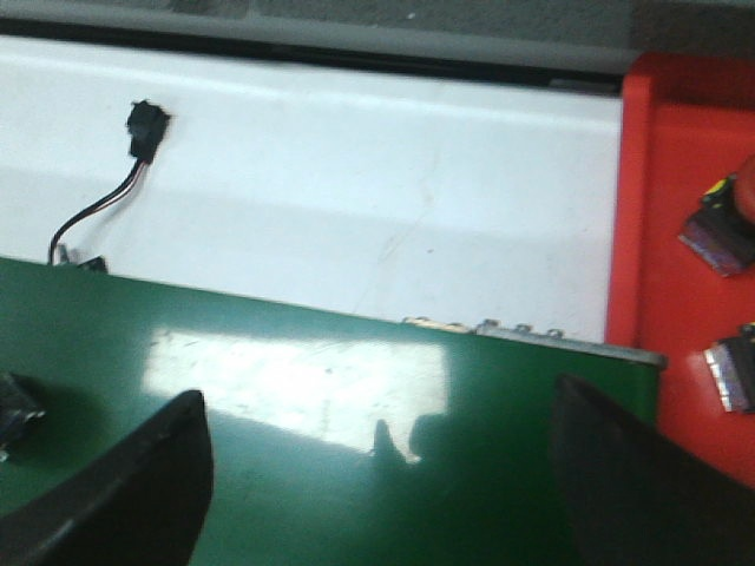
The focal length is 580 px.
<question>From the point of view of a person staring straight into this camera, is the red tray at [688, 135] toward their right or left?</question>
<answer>left</answer>
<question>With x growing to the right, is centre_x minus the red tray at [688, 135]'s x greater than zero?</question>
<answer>no</answer>
